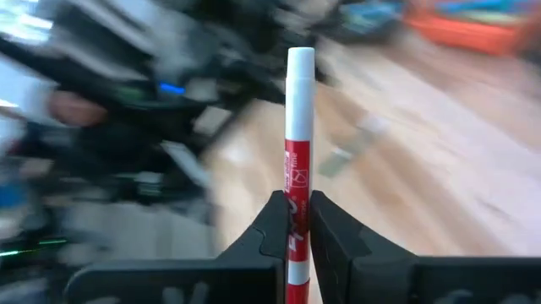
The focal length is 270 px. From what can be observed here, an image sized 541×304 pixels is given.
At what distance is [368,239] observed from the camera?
0.218 feet

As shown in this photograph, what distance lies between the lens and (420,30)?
435 mm

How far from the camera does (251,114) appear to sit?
0.794m

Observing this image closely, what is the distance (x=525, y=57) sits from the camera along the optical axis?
0.355 m

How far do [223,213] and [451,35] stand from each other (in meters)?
0.558

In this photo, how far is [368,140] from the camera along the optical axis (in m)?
0.467

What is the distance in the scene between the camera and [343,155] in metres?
0.489

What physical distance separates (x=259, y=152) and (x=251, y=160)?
2.9 centimetres

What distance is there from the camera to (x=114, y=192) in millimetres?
800

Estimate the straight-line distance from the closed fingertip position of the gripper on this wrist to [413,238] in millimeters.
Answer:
308

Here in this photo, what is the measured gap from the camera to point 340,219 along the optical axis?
0.259 feet

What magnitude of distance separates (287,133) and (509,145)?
0.361m

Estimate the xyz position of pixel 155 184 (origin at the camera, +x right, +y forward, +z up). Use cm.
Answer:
(-36.1, 85.5, -9.7)

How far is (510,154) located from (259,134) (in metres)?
0.502

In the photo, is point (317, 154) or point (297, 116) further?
point (317, 154)

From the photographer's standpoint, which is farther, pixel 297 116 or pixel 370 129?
pixel 370 129

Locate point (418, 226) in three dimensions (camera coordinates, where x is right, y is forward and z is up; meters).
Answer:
(0.190, 0.352, -0.095)

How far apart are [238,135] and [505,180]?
602mm

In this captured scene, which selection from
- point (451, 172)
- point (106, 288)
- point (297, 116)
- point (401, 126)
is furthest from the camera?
point (401, 126)

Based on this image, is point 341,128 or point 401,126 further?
point 341,128

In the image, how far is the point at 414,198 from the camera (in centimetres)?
37.2

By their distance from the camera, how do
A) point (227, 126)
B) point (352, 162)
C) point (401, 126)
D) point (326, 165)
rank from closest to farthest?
1. point (401, 126)
2. point (352, 162)
3. point (326, 165)
4. point (227, 126)

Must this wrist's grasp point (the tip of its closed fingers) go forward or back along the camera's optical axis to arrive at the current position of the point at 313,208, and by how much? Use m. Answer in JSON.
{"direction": "back", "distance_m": 0.019}

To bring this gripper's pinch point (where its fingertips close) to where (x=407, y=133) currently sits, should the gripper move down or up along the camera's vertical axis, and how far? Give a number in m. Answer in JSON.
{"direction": "up", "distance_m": 0.049}

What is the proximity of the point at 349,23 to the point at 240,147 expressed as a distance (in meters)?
0.402

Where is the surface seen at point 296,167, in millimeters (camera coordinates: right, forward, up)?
(9, 95, -5)

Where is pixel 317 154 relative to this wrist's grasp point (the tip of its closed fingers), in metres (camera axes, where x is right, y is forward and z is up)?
(0.079, 0.426, 0.015)
